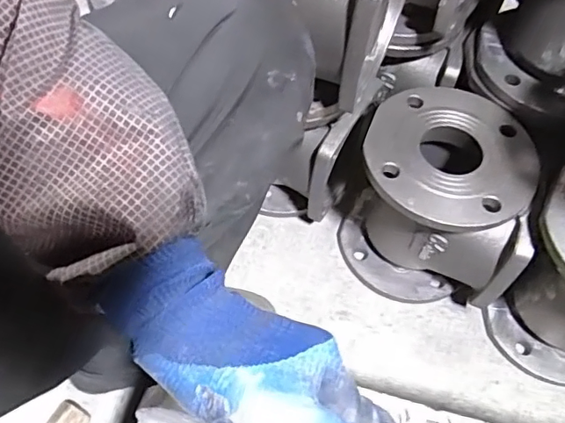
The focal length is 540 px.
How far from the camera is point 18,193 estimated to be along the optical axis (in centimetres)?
23.9

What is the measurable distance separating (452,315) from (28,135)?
1.841 ft

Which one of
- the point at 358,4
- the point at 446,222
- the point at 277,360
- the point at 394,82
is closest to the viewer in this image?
the point at 277,360

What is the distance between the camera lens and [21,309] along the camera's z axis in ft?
1.027

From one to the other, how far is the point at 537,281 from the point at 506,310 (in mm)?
76

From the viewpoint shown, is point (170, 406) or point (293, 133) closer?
point (170, 406)

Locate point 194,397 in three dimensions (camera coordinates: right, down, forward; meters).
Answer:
(-0.037, 0.077, 0.222)

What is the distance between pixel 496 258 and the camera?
56.0 cm

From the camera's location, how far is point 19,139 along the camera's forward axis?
235mm

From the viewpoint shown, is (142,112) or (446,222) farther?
(446,222)

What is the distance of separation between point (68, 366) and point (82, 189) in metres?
0.164

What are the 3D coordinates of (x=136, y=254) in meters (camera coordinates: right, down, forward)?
(-0.062, 0.018, 0.225)

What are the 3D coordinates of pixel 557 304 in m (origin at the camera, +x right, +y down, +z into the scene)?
(0.289, 0.097, 0.567)

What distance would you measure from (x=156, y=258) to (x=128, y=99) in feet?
0.242

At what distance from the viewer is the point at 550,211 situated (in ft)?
1.629

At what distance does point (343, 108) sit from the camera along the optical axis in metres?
0.511

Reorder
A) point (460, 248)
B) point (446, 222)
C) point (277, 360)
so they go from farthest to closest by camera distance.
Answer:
point (460, 248) → point (446, 222) → point (277, 360)

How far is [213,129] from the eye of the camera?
309mm

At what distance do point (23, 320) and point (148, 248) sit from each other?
0.141m

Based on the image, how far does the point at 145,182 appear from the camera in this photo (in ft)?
0.761

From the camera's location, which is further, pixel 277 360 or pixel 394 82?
pixel 394 82

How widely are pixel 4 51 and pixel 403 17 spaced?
1.610 ft

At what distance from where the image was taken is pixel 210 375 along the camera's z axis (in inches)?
8.67
